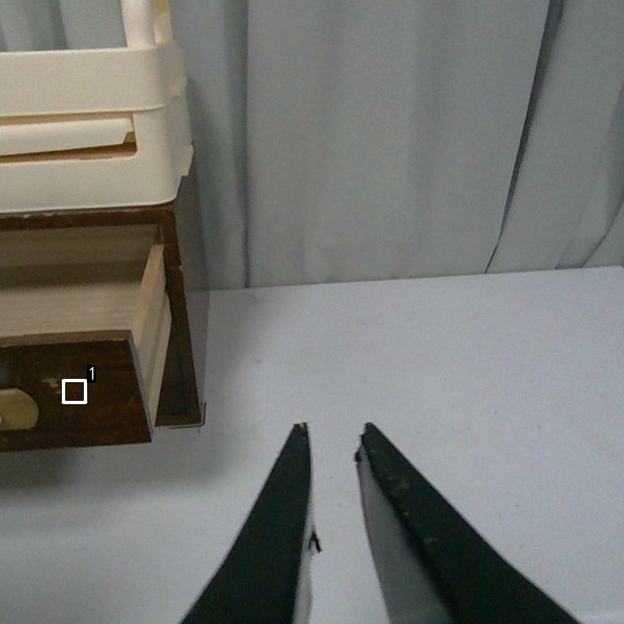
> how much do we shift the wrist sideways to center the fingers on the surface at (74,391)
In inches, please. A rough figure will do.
left 5 in
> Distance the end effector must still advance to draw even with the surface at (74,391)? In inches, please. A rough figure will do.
6 in
